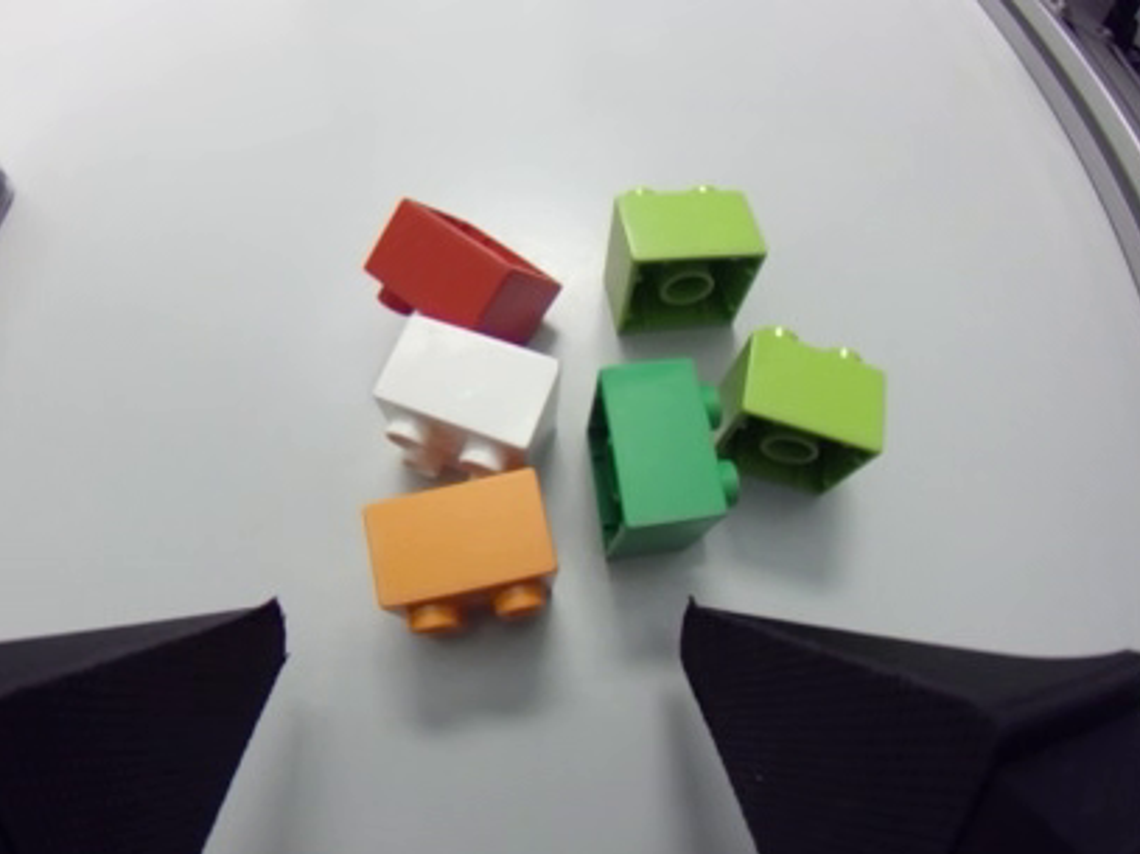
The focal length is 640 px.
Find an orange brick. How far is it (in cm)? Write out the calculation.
Location: (457, 547)
Opposite edges: (376, 576), (551, 537)
Apparent span = √((551 − 376)² + (576 − 537)²) = 179 px
Physical span ≈ 3.1 cm
Distance = focal length × physical span ÷ apparent span = 640 × 3.1 ÷ 179 = 11.1 cm
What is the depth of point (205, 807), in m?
0.070
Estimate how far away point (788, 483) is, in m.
0.136
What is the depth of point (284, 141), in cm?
18.9
